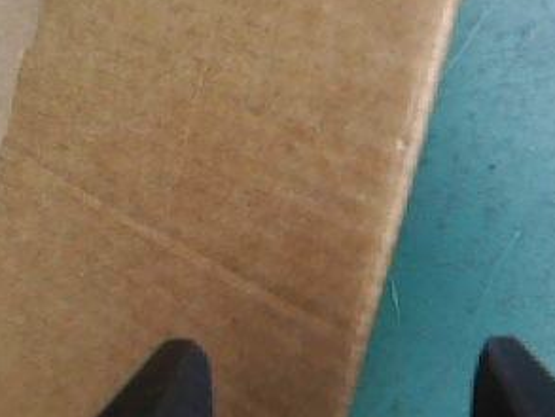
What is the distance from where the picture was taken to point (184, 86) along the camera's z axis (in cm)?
15.8

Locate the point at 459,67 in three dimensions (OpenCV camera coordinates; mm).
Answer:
(47, -37, 240)

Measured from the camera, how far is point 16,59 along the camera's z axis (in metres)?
0.255

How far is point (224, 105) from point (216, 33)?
12 millimetres

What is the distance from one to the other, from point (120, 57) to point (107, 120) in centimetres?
1.2

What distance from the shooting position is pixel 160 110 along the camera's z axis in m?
0.163

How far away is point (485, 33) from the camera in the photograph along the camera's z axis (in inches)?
9.38

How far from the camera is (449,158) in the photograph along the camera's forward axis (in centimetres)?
24.2

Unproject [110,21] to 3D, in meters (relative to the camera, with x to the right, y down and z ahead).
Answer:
(-0.031, -0.035, 0.174)

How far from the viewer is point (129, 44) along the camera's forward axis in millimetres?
170

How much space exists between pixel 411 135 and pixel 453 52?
0.403 feet

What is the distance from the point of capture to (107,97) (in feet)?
0.570

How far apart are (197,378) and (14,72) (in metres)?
0.166

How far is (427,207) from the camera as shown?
9.62 inches

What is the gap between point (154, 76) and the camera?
16.4 cm

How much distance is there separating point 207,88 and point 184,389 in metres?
0.063

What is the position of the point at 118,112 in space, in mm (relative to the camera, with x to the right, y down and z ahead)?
(-29, -17, 171)
